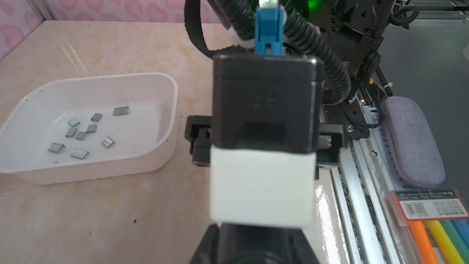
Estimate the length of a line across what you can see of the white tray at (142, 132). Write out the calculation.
Actual size ≈ 17.0 cm
Opposite edges: (78, 78), (88, 179)
Size in the image = √((88 - 78)² + (179 - 78)²) = 101 px
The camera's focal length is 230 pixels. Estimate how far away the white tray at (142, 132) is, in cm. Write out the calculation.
Depth = focal length × actual size / size in the image = 230 × 17.0 / 101 = 38.7 cm
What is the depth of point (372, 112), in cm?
44.7
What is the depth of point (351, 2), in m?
0.184
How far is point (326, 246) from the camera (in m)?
0.305
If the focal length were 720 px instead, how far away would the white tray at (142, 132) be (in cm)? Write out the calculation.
Depth = focal length × actual size / size in the image = 720 × 17.0 / 101 = 121.2 cm
